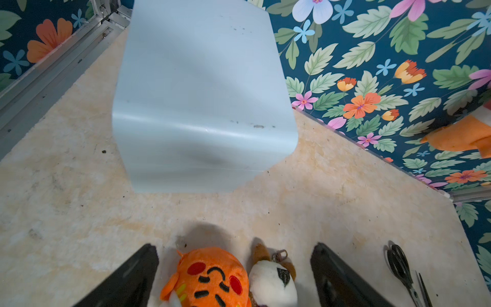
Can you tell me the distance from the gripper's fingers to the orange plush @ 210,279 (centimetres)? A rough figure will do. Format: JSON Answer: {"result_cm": 11}
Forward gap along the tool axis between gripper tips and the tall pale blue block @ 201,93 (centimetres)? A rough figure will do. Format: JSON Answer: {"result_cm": 6}
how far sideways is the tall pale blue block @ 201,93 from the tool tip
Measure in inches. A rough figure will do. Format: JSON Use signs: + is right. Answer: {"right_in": -1}
